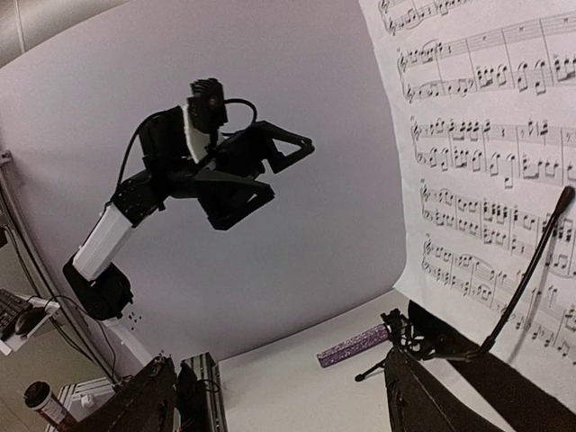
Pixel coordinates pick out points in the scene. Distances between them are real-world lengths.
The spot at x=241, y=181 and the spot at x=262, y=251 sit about 50.2cm from each other.
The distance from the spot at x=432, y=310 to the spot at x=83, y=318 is 85.7cm.
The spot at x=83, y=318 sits 70.5cm from the camera.
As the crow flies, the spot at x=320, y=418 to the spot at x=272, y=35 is 86.2cm.
